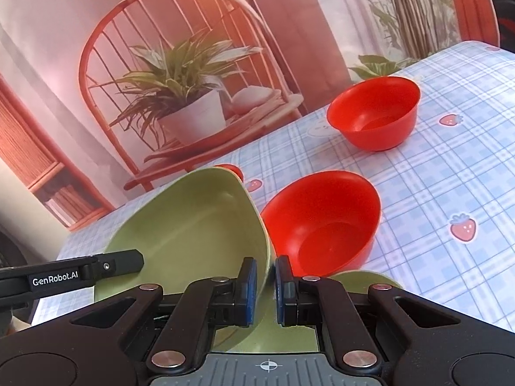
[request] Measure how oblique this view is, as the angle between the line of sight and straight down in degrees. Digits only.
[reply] 55
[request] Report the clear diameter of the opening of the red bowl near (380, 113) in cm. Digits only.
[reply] 10.7
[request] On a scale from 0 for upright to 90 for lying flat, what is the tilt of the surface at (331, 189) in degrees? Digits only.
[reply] 27
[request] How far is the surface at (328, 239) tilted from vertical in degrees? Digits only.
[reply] 86
